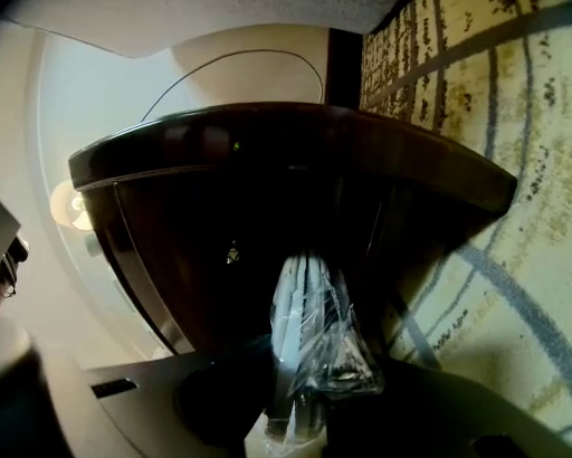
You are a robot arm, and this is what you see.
depth from camera for pixel (427,309)
[centimetres] Answer in JSON. Answer: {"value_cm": 15.0}
the depth at the nightstand at pixel (275,149) in centimetres? Answer in JSON. Answer: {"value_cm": 9.7}
Pixel (408,322) or pixel (215,134), farther from camera? Answer in JSON. Answer: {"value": "pixel (408,322)"}
Find the depth of pixel (375,136). [centimetres] Answer in JSON. Answer: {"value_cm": 8.7}
